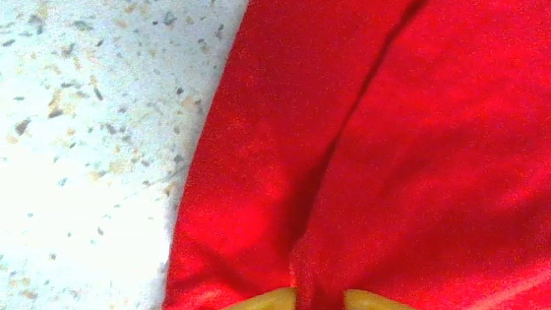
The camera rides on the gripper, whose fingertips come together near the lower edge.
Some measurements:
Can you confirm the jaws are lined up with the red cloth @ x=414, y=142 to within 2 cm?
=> No.
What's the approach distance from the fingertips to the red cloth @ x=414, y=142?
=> Roughly 2.3 in.
